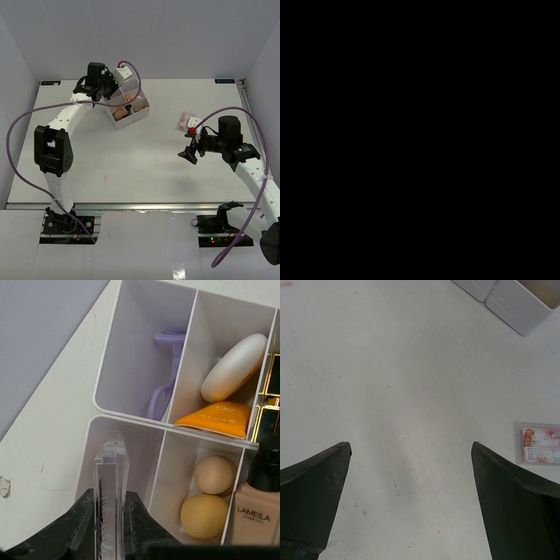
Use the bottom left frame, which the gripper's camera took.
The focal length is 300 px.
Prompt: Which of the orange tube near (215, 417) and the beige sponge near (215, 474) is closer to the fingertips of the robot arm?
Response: orange tube

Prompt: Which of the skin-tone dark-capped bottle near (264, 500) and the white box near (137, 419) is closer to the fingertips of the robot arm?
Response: white box

